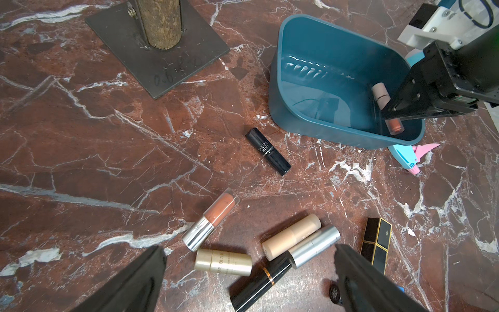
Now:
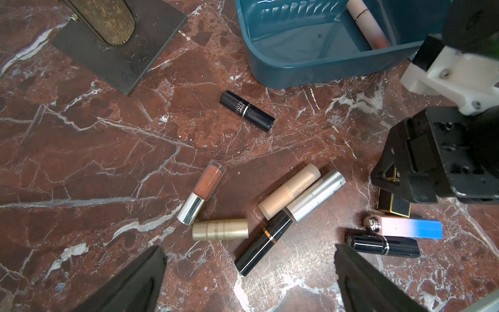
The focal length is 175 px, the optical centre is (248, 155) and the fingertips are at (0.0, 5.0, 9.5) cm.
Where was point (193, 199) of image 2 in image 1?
[204, 224]
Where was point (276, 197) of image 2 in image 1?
[281, 239]
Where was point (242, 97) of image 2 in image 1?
[265, 137]
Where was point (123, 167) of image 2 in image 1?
[130, 170]
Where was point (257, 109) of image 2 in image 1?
[278, 152]
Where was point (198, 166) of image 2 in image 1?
[211, 190]
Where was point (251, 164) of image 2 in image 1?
[260, 201]
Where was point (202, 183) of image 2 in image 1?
[215, 210]
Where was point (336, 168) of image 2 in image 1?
[331, 222]
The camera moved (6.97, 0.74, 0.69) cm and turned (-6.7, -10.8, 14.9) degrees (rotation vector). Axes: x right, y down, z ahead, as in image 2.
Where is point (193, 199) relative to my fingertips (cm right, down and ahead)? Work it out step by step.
Match in image 1: (204, 224)
Lens distortion: small
Without the rotation = (204, 224) rotated by (6.7, 10.8, -14.9) degrees = (254, 205)
Disparity in x = 254 - 193 = 61 px
Pixels from centre = 254 - 248 = 6 px
Depth = (focal length * move right - pixels from centre * move ahead) / disparity = (175 * 6.97 - 6 * 0.69) / 61 = (1219.75 - 4.14) / 61 = 1215.61 / 61 = 19.9 cm
Right of the camera: about -6.2 cm
Down from the camera: about 4.8 cm
From the fingertips = (right, down, depth) - fingertips = (-6.2, 4.8, 19.9) - (0.0, 5.0, 9.5) = (-6.2, -0.2, 10.4) cm
Is that point where the fingertips would close? no
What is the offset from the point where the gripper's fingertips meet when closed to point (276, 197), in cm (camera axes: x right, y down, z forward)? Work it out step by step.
Match in image 1: (281, 239)
Lens distortion: small
Without the rotation = (281, 239) rotated by (6.7, 10.8, -14.9) degrees = (333, 204)
Disparity in x = 333 - 276 = 57 px
Pixels from centre = 333 - 248 = 85 px
Depth = (focal length * move right - pixels from centre * move ahead) / disparity = (175 * 6.97 - 85 * 0.69) / 57 = (1219.75 - 58.65) / 57 = 1161.1 / 57 = 20.4 cm
Right of the camera: about 3.3 cm
Down from the camera: about 4.6 cm
From the fingertips = (right, down, depth) - fingertips = (3.3, 4.6, 20.4) - (0.0, 5.0, 9.5) = (3.3, -0.4, 10.9) cm
Is that point where the fingertips would close? no
